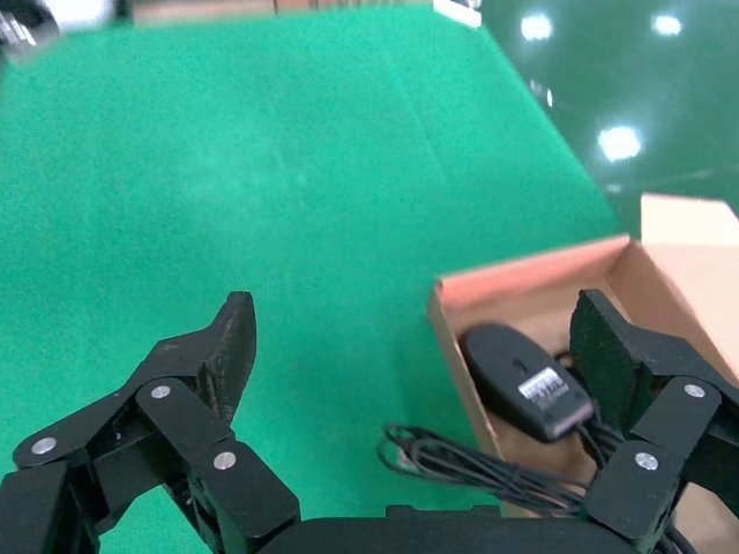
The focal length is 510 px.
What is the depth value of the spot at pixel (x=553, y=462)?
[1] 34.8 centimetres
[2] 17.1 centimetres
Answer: [1] 34.8 centimetres
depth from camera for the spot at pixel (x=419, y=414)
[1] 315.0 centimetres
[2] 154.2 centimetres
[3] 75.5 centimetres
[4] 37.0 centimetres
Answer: [4] 37.0 centimetres
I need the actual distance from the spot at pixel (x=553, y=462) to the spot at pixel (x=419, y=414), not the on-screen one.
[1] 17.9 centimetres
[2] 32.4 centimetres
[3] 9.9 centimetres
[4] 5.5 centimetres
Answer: [3] 9.9 centimetres
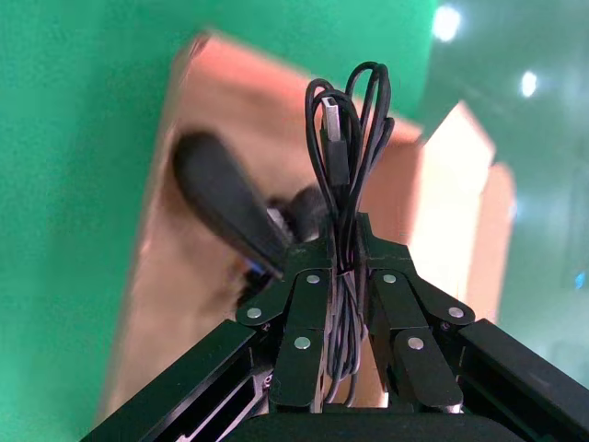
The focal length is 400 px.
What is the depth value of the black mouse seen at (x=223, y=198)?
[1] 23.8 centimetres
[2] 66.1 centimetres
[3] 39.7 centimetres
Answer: [1] 23.8 centimetres
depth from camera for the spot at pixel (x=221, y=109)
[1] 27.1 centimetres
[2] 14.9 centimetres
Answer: [1] 27.1 centimetres
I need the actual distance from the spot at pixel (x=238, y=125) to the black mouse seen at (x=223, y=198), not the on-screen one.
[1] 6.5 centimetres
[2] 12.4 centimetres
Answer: [1] 6.5 centimetres
